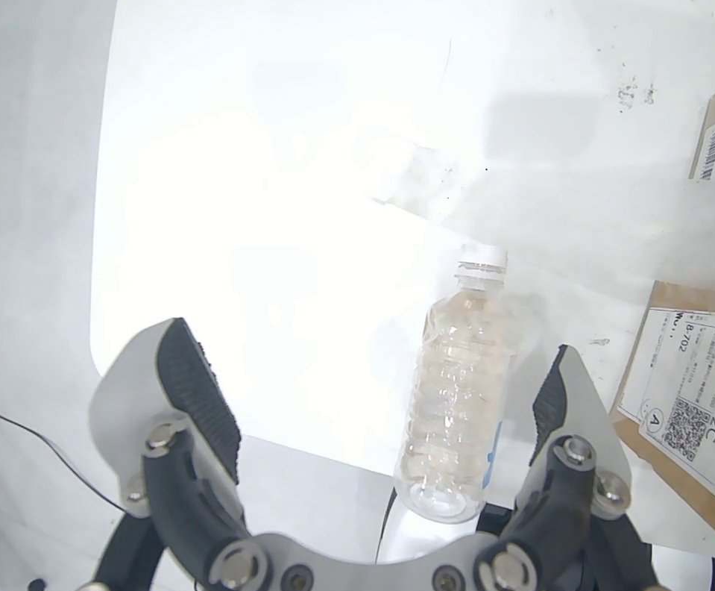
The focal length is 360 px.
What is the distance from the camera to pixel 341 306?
0.929 feet

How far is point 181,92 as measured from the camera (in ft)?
0.98

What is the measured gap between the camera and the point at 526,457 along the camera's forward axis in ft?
0.85

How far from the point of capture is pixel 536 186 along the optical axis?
0.805ft

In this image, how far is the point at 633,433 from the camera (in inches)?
8.18

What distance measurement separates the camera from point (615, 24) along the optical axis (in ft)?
0.74

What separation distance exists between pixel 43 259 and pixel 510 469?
140.9cm

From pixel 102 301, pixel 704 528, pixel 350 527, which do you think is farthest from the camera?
pixel 350 527

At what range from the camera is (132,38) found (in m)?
0.30

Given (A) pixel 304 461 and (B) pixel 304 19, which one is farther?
(A) pixel 304 461

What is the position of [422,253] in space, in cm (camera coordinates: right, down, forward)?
(4.8, -3.1, 26.6)

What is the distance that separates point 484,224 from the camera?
0.837ft

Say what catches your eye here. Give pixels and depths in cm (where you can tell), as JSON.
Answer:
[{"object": "water bottle", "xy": [456, 410]}, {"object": "table", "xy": [284, 157], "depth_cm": 28.4}]

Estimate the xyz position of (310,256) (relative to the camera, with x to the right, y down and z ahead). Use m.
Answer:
(-0.037, -0.030, 0.286)

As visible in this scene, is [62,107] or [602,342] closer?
[602,342]

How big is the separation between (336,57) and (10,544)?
205.0cm

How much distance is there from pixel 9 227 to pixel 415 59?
4.751ft

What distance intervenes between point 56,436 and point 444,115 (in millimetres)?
1530
